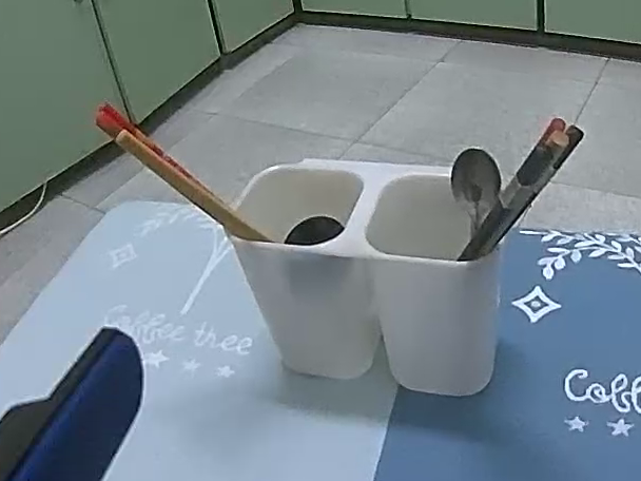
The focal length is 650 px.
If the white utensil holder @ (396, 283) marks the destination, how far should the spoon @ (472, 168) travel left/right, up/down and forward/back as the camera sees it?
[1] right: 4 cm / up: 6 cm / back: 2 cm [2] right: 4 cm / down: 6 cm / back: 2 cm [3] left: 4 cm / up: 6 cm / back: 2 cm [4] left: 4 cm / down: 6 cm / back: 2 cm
4
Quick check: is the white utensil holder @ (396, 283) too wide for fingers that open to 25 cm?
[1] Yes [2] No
2
